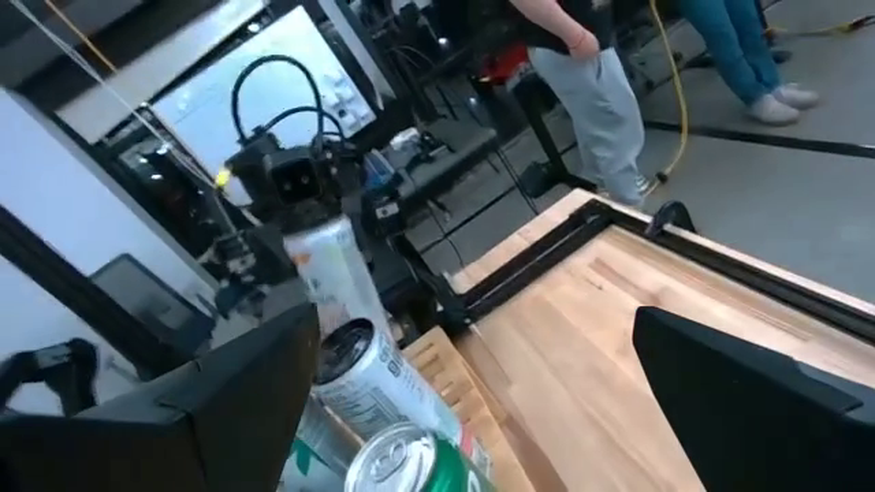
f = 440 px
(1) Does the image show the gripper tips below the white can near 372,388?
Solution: No.
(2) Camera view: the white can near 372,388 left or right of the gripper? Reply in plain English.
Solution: Relative to the gripper, the white can near 372,388 is on the left.
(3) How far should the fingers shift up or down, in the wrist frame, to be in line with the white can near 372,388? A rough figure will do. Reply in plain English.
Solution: Measured in the wrist cam image, the white can near 372,388's vertical distance from the end effector's aim line is 12 cm down.
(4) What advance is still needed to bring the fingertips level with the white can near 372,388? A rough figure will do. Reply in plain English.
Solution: In the gripper's forward direction, the gap from the tips to the white can near 372,388 measures 12 cm.
